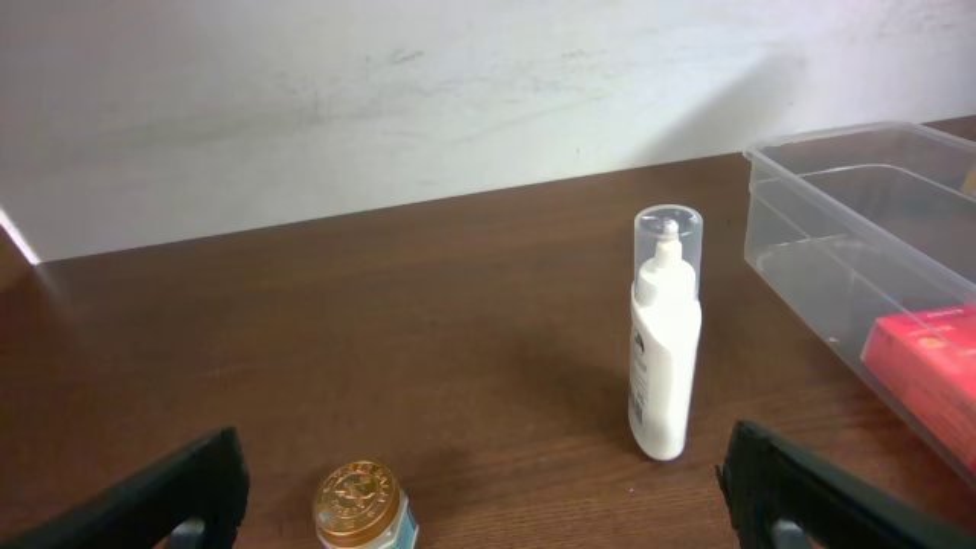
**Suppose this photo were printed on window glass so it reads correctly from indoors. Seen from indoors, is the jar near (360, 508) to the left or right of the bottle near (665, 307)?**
left

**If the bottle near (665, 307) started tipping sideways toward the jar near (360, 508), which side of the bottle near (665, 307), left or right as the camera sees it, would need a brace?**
left

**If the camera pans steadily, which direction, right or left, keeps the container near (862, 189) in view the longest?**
right

